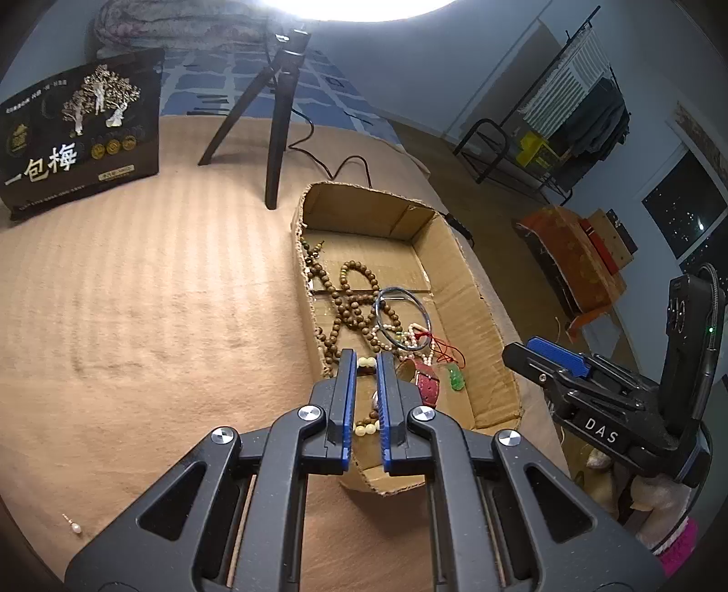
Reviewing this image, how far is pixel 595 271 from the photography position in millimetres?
1118

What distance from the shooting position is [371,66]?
1.294m

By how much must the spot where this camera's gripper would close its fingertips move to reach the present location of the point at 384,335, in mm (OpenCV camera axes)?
(18, 10, 127)

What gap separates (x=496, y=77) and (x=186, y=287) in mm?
2289

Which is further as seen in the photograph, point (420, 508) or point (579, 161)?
point (579, 161)

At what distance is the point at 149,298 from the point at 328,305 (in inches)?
6.50

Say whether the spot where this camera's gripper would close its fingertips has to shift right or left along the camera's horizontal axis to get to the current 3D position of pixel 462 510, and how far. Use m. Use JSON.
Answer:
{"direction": "right", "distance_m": 0.021}

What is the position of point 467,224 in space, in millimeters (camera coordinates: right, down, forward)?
(489, -299, 1259)

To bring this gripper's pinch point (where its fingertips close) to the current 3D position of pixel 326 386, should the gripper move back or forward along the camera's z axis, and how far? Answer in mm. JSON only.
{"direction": "back", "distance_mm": 35}

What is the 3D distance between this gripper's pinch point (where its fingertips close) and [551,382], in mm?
117

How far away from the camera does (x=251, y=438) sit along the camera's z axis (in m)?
0.071

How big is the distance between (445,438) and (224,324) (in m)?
0.197

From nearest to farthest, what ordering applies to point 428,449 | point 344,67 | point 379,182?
point 428,449
point 379,182
point 344,67

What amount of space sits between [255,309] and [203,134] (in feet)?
0.987

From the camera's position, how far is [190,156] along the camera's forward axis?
0.953 feet

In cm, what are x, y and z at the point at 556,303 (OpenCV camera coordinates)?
(105.5, 9.0, 128.5)

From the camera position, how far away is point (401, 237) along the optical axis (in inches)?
13.87

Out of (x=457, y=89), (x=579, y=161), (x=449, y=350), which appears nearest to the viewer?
(x=449, y=350)

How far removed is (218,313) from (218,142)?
224 mm

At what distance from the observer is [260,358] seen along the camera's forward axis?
208 mm

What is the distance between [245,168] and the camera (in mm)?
320

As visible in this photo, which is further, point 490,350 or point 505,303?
point 505,303

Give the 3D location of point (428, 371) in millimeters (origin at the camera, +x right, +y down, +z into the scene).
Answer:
(47, 63, 198)

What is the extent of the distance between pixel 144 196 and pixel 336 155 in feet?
0.995

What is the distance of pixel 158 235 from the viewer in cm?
21.7

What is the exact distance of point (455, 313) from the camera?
30.0 cm
